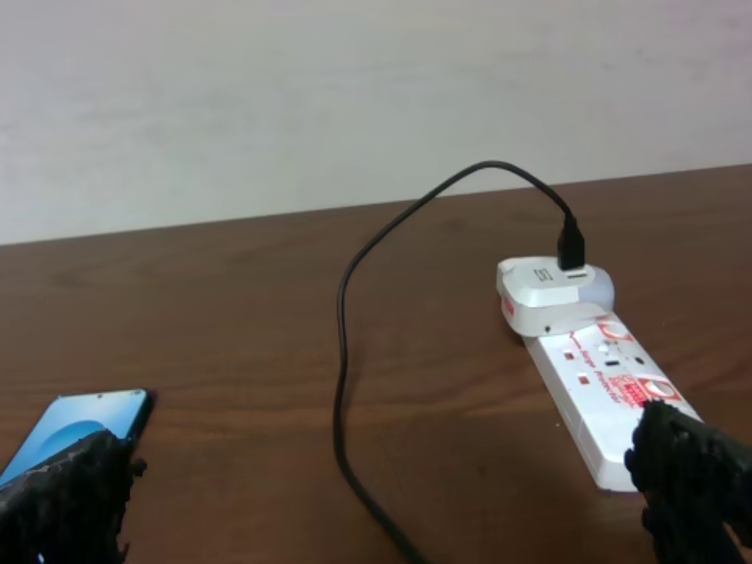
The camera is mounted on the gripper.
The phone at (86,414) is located 31.8 cm from the end effector's fingertips.
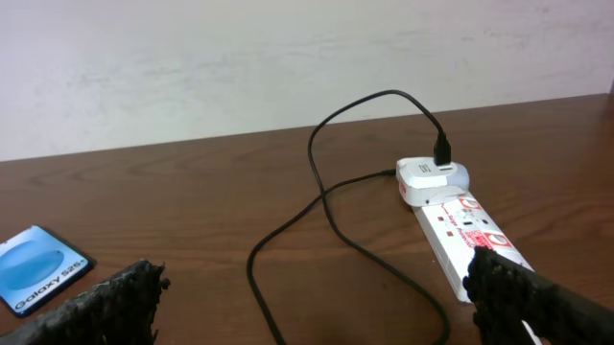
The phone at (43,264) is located 39.6 cm from the end effector's fingertips.
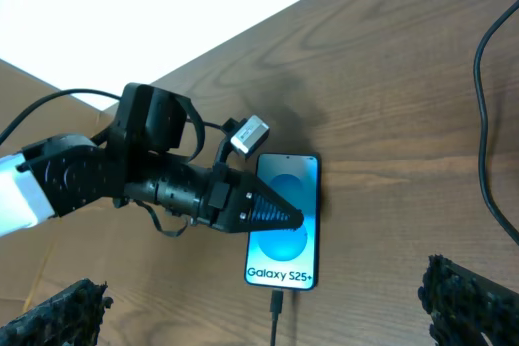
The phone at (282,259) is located 26.7 cm from the end effector's fingertips.
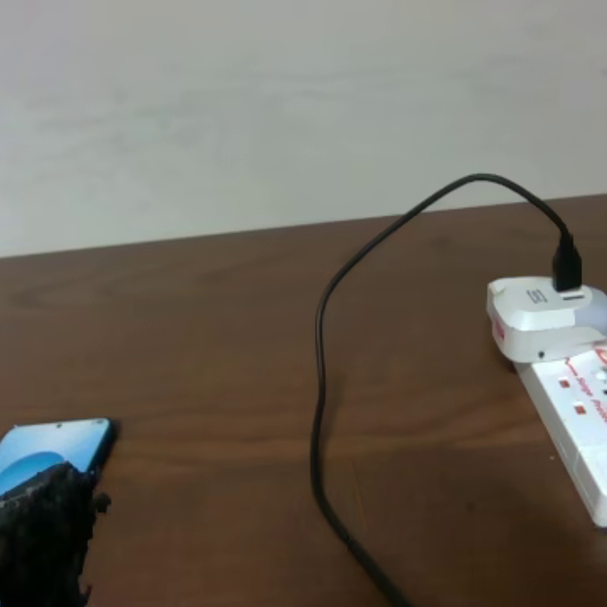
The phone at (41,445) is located 31.9 cm from the end effector's fingertips.
